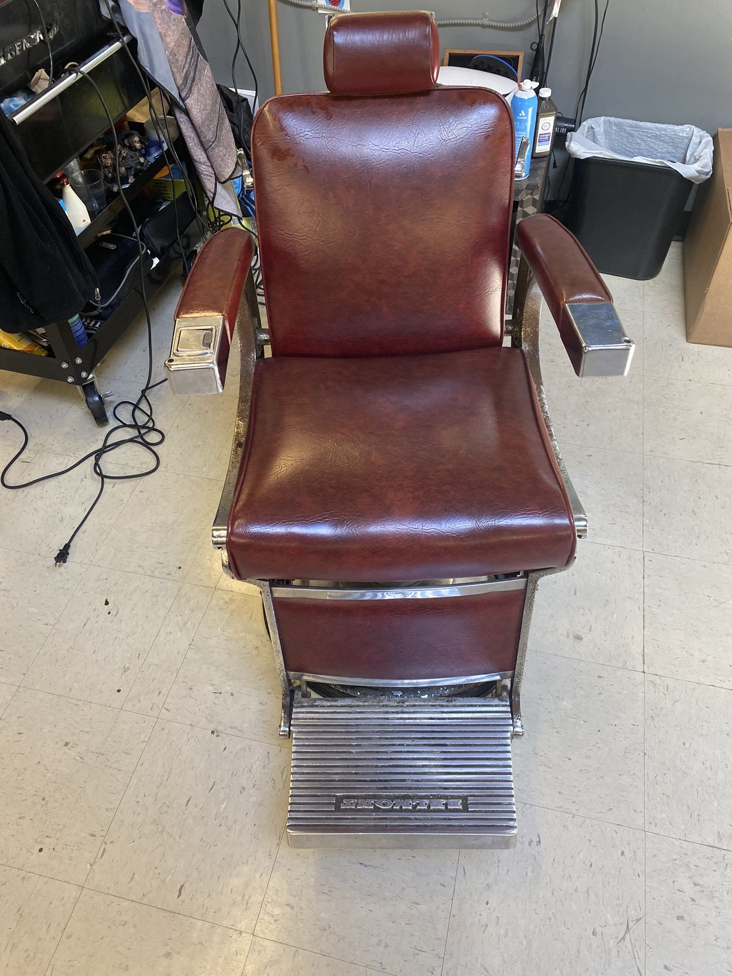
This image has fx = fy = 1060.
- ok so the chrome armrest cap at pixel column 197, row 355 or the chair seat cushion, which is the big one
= chair seat cushion
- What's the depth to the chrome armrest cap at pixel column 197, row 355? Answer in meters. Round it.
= 1.6
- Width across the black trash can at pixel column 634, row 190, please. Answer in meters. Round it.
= 0.4
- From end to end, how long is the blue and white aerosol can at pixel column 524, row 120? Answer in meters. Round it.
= 0.2
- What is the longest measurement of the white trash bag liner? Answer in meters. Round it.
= 0.3
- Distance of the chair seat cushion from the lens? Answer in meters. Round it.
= 1.6
